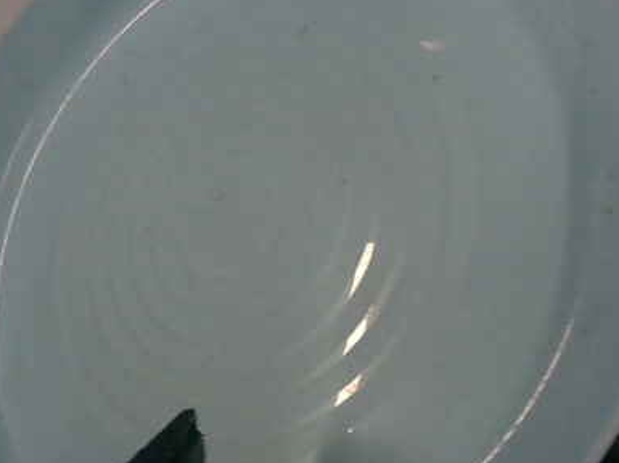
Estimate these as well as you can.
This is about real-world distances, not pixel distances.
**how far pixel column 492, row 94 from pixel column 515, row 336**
It's about 4.7 cm.

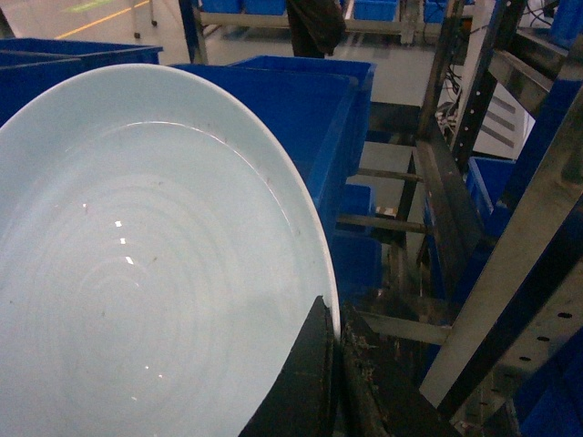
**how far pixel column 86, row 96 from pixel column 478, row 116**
It's about 102.6 cm.

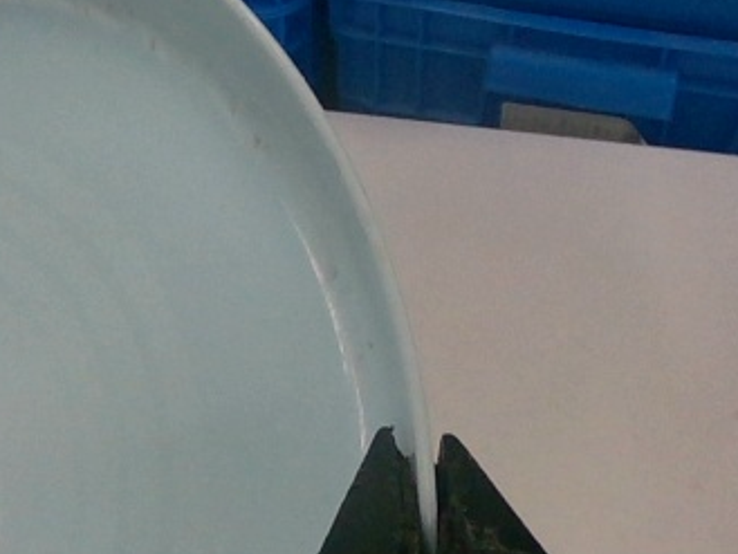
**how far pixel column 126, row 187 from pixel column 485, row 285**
It's about 30.7 cm.

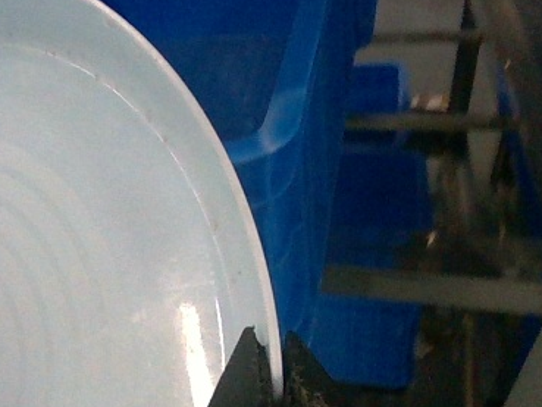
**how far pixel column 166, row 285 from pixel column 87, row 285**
It's about 1.9 cm.

